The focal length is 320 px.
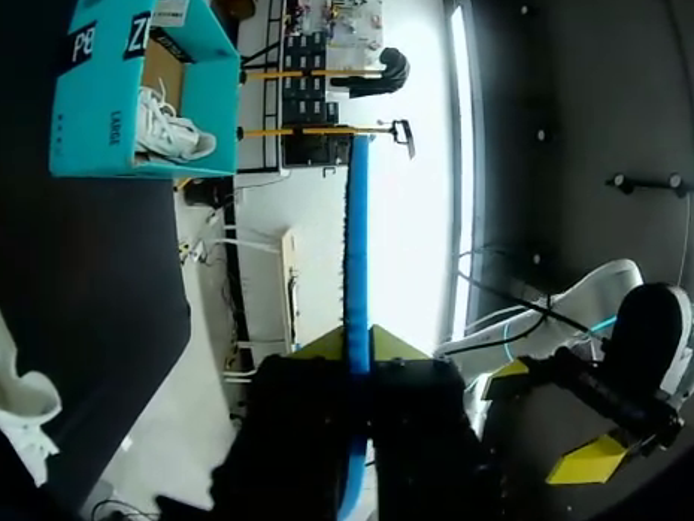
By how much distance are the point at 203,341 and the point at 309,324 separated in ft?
4.43

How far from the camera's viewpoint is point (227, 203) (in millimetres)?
3138

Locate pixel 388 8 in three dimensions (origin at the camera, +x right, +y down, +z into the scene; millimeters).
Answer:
(467, -2843, 2709)

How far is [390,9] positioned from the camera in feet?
8.91

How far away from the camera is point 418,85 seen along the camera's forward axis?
2.98 meters

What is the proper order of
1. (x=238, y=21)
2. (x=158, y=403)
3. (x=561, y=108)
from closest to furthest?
1. (x=158, y=403)
2. (x=561, y=108)
3. (x=238, y=21)

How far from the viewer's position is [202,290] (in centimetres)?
254.3

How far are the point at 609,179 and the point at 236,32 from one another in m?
3.96

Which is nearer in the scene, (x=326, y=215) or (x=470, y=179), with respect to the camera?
(x=470, y=179)

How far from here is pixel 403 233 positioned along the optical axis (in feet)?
11.03

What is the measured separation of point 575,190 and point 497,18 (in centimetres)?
210.2

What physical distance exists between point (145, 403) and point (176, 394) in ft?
5.82

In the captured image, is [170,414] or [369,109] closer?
[170,414]

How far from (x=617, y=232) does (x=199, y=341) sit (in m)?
3.64

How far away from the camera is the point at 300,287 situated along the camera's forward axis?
3442 millimetres

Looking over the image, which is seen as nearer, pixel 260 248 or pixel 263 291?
pixel 260 248

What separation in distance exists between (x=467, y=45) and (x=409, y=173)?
153.1 cm

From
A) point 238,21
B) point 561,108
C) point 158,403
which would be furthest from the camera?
point 238,21

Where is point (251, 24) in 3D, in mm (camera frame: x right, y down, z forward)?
(-1064, -2469, 2549)

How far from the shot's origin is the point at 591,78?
1.80 meters

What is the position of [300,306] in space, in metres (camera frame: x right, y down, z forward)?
(-0.519, 0.528, 3.506)

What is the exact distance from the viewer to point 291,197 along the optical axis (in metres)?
3.17

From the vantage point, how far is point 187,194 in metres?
2.19
